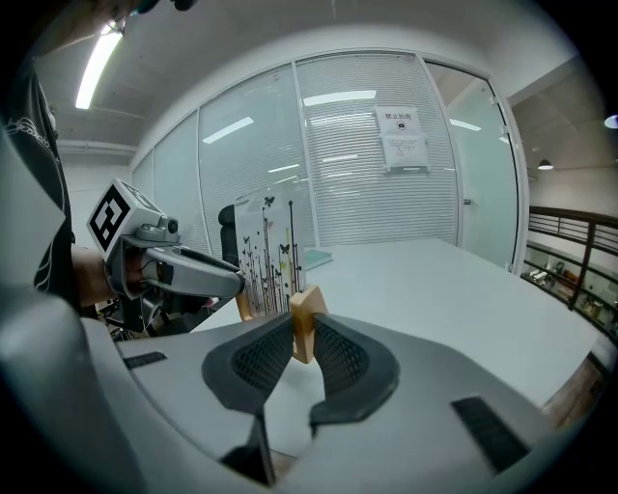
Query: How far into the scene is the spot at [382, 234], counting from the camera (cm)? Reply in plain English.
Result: Relative to the camera, the spot at [382, 234] sits at a depth of 95.4 centimeters.
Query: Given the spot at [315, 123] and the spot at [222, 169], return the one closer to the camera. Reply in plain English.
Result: Depth-wise, of the spot at [315, 123] and the spot at [222, 169], the nearer is the spot at [315, 123].
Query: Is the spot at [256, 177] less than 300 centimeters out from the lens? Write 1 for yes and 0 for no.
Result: 1
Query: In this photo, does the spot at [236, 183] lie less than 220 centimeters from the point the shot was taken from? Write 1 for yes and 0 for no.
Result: 1
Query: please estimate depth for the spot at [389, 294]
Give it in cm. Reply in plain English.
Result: The camera is separated from the spot at [389, 294] by 38.6 centimeters.
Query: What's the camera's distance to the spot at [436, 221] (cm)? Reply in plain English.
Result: The spot at [436, 221] lies at roughly 83.5 centimeters from the camera.
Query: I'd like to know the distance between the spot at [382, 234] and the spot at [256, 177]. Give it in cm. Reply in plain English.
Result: The vector from the spot at [382, 234] to the spot at [256, 177] has a length of 106.1 centimeters.
